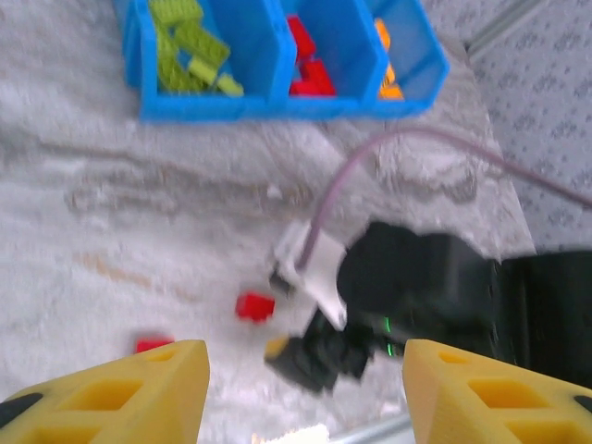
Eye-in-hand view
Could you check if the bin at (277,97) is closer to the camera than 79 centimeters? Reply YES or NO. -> YES
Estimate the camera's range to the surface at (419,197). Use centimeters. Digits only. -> 60.3
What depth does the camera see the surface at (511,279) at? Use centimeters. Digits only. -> 22.1
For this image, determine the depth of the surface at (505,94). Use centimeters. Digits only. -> 86.6
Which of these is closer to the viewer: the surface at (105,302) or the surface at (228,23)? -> surface at (105,302)
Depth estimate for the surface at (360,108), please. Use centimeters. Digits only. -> 51.6
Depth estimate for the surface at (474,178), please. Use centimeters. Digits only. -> 70.4
